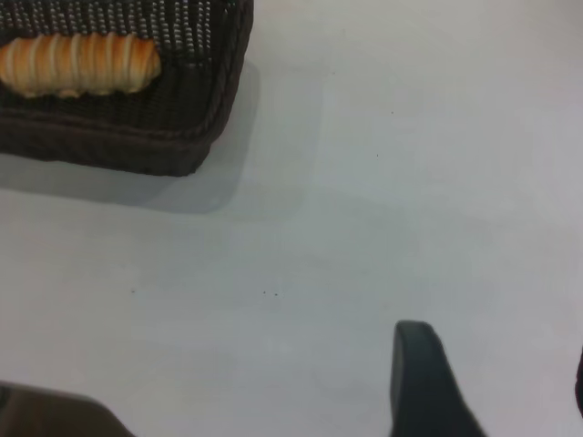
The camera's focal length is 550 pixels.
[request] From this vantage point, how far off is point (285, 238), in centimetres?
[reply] Roughly 48.4 cm.
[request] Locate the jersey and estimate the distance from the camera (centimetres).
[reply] I can't tell, because I don't see any jersey.
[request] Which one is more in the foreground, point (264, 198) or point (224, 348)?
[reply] Point (224, 348).
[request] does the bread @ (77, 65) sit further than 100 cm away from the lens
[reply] No.
